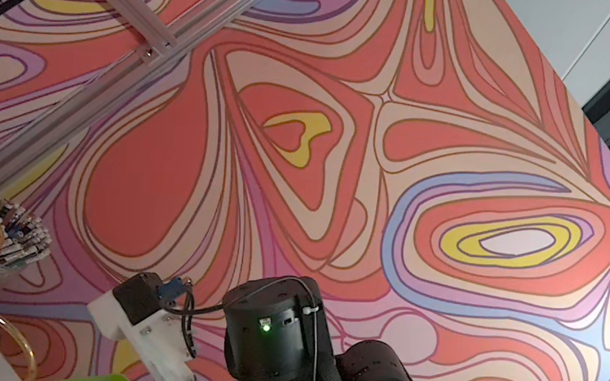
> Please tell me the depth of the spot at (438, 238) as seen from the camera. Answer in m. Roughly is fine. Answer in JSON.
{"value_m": 0.79}
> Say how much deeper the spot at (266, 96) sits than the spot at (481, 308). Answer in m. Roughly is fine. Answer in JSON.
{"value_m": 0.14}
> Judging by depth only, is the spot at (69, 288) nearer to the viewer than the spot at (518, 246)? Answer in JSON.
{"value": false}
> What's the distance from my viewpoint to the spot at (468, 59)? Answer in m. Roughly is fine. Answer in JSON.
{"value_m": 0.82}
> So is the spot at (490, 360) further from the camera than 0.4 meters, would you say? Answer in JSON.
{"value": true}
